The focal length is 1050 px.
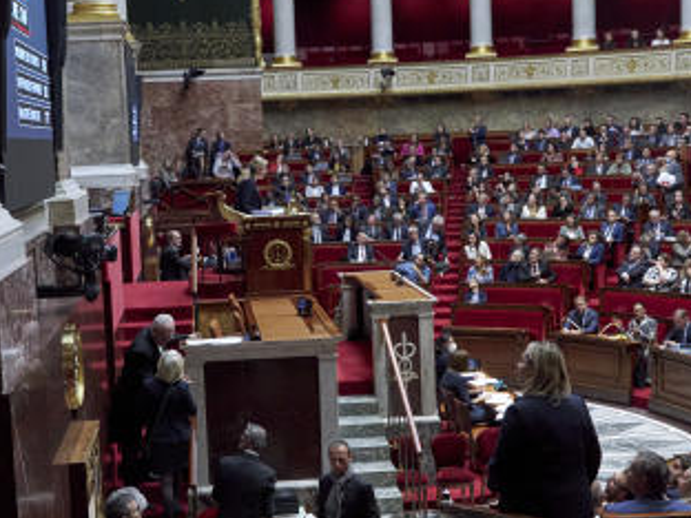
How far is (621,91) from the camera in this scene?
1035 inches

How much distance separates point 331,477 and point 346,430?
2980 mm

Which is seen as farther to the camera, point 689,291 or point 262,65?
point 262,65

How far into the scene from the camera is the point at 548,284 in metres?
16.1

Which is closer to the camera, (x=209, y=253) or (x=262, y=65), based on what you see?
(x=209, y=253)

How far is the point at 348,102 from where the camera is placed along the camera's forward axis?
27810mm

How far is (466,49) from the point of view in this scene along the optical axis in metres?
31.3

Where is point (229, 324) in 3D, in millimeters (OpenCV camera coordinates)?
(-1177, 657, 10617)

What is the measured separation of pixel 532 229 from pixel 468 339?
16.6 ft

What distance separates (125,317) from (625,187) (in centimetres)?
1228

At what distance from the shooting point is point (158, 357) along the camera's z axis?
27.0ft

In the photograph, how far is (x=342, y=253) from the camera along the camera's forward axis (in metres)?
17.2

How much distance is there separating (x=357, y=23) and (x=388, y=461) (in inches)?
941

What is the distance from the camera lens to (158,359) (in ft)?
26.8

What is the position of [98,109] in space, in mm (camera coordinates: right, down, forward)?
(-2714, -1641, 11436)

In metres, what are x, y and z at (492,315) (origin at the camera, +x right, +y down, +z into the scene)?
(2.11, 0.81, 15.27)

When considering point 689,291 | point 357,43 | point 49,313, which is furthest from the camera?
point 357,43

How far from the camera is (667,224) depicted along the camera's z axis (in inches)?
701

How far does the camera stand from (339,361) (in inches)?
460

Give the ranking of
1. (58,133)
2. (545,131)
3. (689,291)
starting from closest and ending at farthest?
(58,133)
(689,291)
(545,131)

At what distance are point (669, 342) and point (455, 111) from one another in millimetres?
14757

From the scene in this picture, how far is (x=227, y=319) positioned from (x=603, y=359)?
6047 mm

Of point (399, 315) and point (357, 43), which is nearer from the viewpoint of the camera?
point (399, 315)
